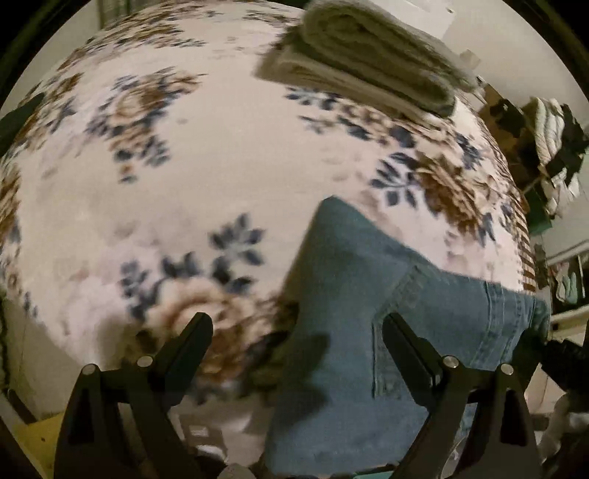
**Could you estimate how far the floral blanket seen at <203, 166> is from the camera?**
20.2 cm

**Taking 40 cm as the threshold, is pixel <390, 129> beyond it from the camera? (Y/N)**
N

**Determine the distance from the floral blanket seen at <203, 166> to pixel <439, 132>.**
41.4 cm

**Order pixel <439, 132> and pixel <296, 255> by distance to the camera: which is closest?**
pixel <296, 255>

